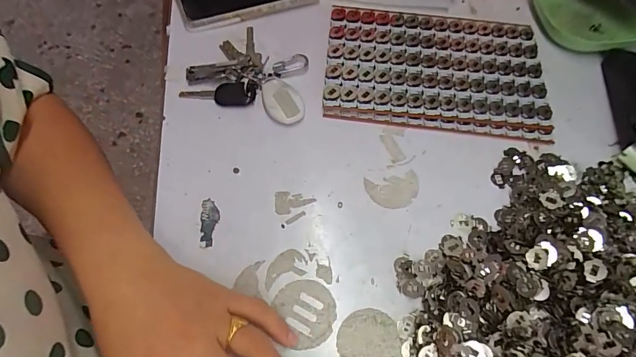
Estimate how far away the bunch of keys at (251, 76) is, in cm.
41.2
